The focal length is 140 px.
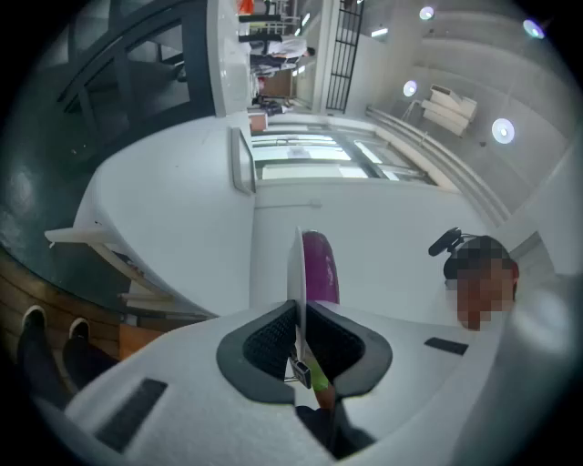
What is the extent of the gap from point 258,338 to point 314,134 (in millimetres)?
3878

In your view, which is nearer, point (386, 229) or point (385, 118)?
point (386, 229)

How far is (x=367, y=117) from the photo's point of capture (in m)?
3.76

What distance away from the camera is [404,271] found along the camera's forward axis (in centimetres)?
86.2

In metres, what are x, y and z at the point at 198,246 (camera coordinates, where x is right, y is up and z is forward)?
(-0.209, -0.030, 0.265)

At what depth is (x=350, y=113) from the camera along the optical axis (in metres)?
3.70

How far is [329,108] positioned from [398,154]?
2670mm

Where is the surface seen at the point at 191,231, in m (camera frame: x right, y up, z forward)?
(-0.209, 0.002, 0.244)

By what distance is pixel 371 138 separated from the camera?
11.194 ft

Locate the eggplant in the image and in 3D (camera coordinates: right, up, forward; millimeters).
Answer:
(322, 268), at (24, -31, 114)

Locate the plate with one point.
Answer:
(298, 265)

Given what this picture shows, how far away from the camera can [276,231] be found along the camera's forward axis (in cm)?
98.6

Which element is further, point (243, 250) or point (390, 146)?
point (390, 146)

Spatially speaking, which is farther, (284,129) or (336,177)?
(284,129)

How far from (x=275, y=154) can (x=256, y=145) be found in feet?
2.07

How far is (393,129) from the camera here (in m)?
3.01

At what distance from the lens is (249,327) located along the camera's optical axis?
2.56 inches

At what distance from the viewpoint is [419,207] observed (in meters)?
1.24

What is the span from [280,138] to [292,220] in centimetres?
261.7
